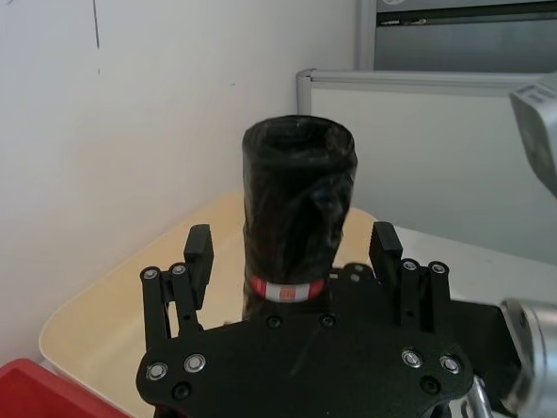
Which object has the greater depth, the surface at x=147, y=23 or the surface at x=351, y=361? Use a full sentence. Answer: In terms of distance to the camera, between the surface at x=147, y=23 and the surface at x=351, y=361 the larger belongs to the surface at x=147, y=23.
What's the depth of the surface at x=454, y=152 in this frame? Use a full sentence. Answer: The depth at the surface at x=454, y=152 is 66.0 centimetres.
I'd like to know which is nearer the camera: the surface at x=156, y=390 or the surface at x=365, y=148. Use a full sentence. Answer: Of the two, the surface at x=156, y=390 and the surface at x=365, y=148, the one nearest the camera is the surface at x=156, y=390.
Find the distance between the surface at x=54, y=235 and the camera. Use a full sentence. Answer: Looking through the camera, the surface at x=54, y=235 is about 40.5 centimetres away.
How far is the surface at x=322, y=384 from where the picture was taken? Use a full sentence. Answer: From the viewpoint of this photo, the surface at x=322, y=384 is 10.0 centimetres away.
